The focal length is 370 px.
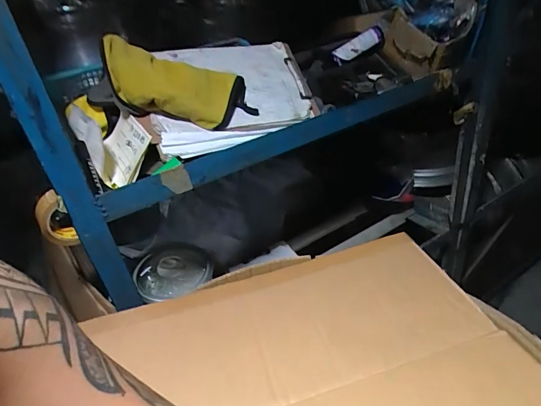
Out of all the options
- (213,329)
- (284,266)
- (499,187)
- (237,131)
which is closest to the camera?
(213,329)

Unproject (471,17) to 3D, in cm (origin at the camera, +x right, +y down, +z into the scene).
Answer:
(45.8, -42.3, 85.0)

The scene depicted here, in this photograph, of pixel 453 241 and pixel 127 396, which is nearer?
pixel 127 396

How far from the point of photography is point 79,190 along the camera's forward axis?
53.5 centimetres

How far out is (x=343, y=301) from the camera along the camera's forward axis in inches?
19.40

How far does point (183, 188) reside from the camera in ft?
2.06

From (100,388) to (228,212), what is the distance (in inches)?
41.07

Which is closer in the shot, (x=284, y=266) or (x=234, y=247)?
(x=284, y=266)

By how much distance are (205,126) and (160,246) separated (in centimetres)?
51.9

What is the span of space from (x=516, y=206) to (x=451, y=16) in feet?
3.87

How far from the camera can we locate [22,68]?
1.490 ft

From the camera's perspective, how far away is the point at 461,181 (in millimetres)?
1249

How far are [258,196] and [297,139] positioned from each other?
801 millimetres

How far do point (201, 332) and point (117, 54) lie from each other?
519 mm

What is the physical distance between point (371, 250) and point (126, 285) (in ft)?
1.33

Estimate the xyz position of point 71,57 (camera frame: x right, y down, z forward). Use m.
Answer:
(-0.558, -0.407, 1.044)

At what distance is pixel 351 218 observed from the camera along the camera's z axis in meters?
1.49

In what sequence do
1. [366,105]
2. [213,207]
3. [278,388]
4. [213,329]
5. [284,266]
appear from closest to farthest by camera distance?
1. [278,388]
2. [213,329]
3. [284,266]
4. [366,105]
5. [213,207]

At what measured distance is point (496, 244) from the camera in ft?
5.96

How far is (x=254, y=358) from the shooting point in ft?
1.45

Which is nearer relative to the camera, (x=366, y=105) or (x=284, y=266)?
(x=284, y=266)

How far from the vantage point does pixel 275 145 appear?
70.2 cm

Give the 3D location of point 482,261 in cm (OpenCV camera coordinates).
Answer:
(105.3, 29.2, 185.4)
